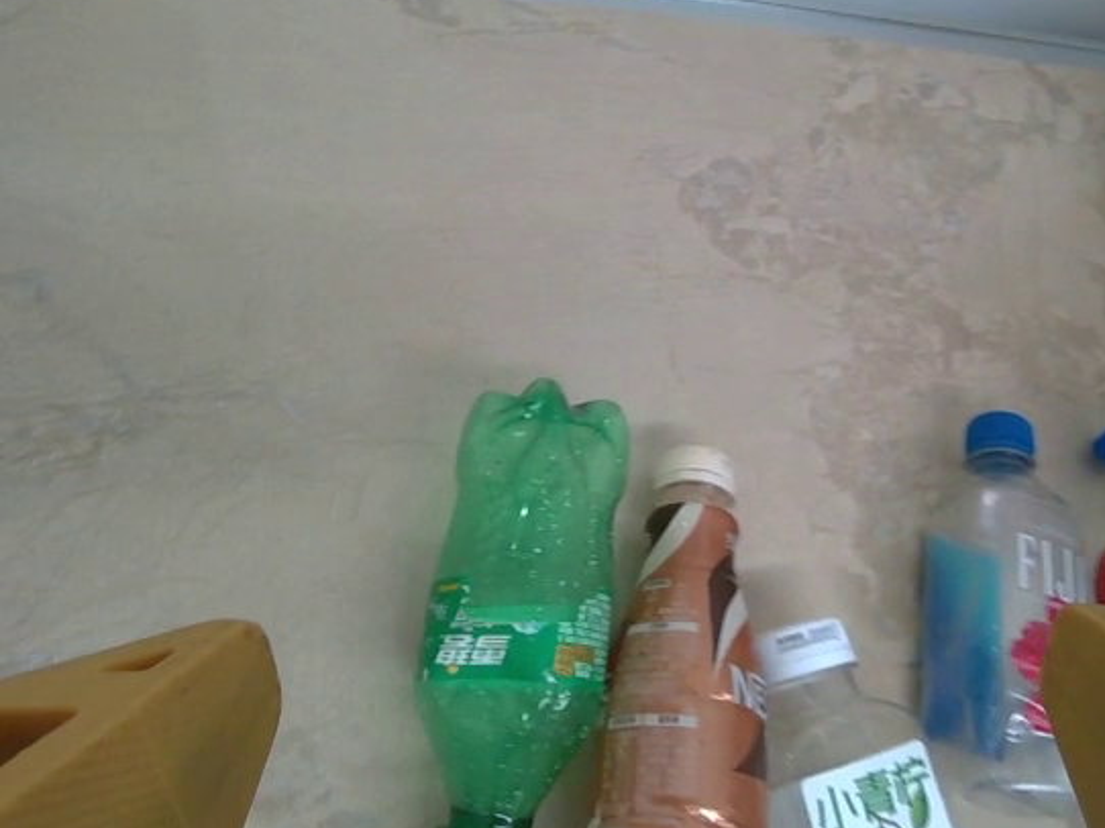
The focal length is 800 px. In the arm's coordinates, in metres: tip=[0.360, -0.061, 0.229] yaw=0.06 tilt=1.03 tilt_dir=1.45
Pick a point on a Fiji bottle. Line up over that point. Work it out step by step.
Fiji bottle: pixel (993, 586)
Where the gripper would land: (476, 758)
Error right in the picture ~ 0.188 m
Error up in the picture ~ 0.065 m
Picture right, in the arm's axes = (cos(yaw), sin(yaw)) = (cos(0.06), sin(0.06)) = (0.998, 0.060)
Picture up, in the arm's axes = (-sin(yaw), cos(yaw)) = (-0.060, 0.998)
Move = error right * picture right + error up * picture up = 0.188 * (0.998, 0.060) + 0.065 * (-0.060, 0.998) = (0.184, 0.076) m
New position = tip + move = (0.360, -0.061) + (0.184, 0.076) = (0.544, 0.015) m
Length of the move = sqrt(0.184**2 + 0.076**2) = 0.199 m
Lined up to begin with (within 0.02 m)? 0.199 >= 0.02, so no
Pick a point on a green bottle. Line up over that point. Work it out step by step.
Green bottle: pixel (520, 606)
Where the gripper would land: (476, 758)
Error right in the picture ~ 0.007 m
Error up in the picture ~ 0.042 m
Picture right, in the arm's axes = (cos(yaw), sin(yaw)) = (cos(0.06), sin(0.06)) = (0.998, 0.060)
Picture up, in the arm's axes = (-sin(yaw), cos(yaw)) = (-0.060, 0.998)
Move = error right * picture right + error up * picture up = 0.007 * (0.998, 0.060) + 0.042 * (-0.060, 0.998) = (0.004, 0.042) m
New position = tip + move = (0.360, -0.061) + (0.004, 0.042) = (0.364, -0.019) m
Length of the move = sqrt(0.004**2 + 0.042**2) = 0.042 m
Lined up to begin with (within 0.02 m)? 0.042 >= 0.02, so no
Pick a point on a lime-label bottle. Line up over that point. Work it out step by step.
Lime-label bottle: pixel (857, 780)
Where the gripper would land: (476, 758)
Error right in the picture ~ 0.127 m
Error up in the picture ~ -0.002 m
Picture right, in the arm's axes = (cos(yaw), sin(yaw)) = (cos(0.06), sin(0.06)) = (0.998, 0.060)
Picture up, in the arm's axes = (-sin(yaw), cos(yaw)) = (-0.060, 0.998)
Move = error right * picture right + error up * picture up = 0.127 * (0.998, 0.060) + (-0.002) * (-0.060, 0.998) = (0.127, 0.006) m
New position = tip + move = (0.360, -0.061) + (0.127, 0.006) = (0.487, -0.055) m
Length of the move = sqrt(0.127**2 + 0.006**2) = 0.127 m
Lined up to begin with (within 0.02 m)? 0.127 >= 0.02, so no
